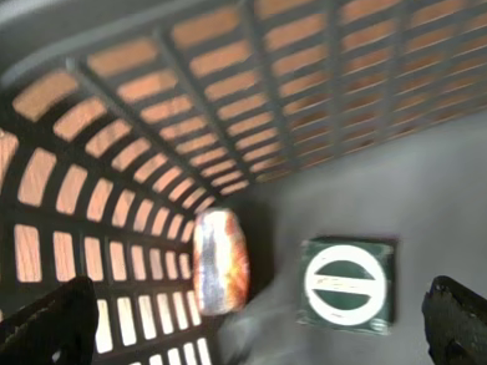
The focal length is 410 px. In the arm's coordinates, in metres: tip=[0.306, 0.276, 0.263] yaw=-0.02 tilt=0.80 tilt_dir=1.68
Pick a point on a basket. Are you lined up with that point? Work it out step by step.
Basket: at (228, 82)
Where the gripper would land if lowered straight down: (296, 300)
Offset right in the picture ~ -0.025 m
Offset up in the picture ~ 0.105 m
Picture right, in the arm's axes = (cos(yaw), sin(yaw)) = (cos(-0.02), sin(-0.02)) = (1.000, -0.020)
Picture up, in the arm's axes = (-sin(yaw), cos(yaw)) = (0.020, 1.000)
Move = offset right * picture right + offset up * picture up = -0.025 * (1.000, -0.020) + 0.105 * (0.020, 1.000) = (-0.023, 0.105) m
New position = tip + move = (0.306, 0.276) + (-0.023, 0.105) = (0.283, 0.381) m
Distance to move = sqrt((-0.023)**2 + 0.105**2) = 0.107 m
Lined up (within 0.02 m)? 0.107 >= 0.02, so no
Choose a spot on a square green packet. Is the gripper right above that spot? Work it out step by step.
Square green packet: at (349, 285)
Where the gripper would land if lowered straight down: (296, 300)
Offset right in the picture ~ 0.040 m
Offset up in the picture ~ 0.011 m
Picture right, in the arm's axes = (cos(yaw), sin(yaw)) = (cos(-0.02), sin(-0.02)) = (1.000, -0.020)
Picture up, in the arm's axes = (-sin(yaw), cos(yaw)) = (0.020, 1.000)
Move = offset right * picture right + offset up * picture up = 0.040 * (1.000, -0.020) + 0.011 * (0.020, 1.000) = (0.040, 0.010) m
New position = tip + move = (0.306, 0.276) + (0.040, 0.010) = (0.346, 0.286) m
Distance to move = sqrt(0.040**2 + 0.010**2) = 0.041 m
Lined up (within 0.02 m)? 0.041 >= 0.02, so no
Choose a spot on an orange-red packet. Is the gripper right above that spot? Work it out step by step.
Orange-red packet: at (221, 260)
Where the gripper would land if lowered straight down: (296, 300)
Offset right in the picture ~ -0.052 m
Offset up in the picture ~ 0.027 m
Picture right, in the arm's axes = (cos(yaw), sin(yaw)) = (cos(-0.02), sin(-0.02)) = (1.000, -0.020)
Picture up, in the arm's axes = (-sin(yaw), cos(yaw)) = (0.020, 1.000)
Move = offset right * picture right + offset up * picture up = -0.052 * (1.000, -0.020) + 0.027 * (0.020, 1.000) = (-0.051, 0.028) m
New position = tip + move = (0.306, 0.276) + (-0.051, 0.028) = (0.255, 0.304) m
Distance to move = sqrt((-0.051)**2 + 0.028**2) = 0.058 m
Lined up (within 0.02 m)? 0.058 >= 0.02, so no
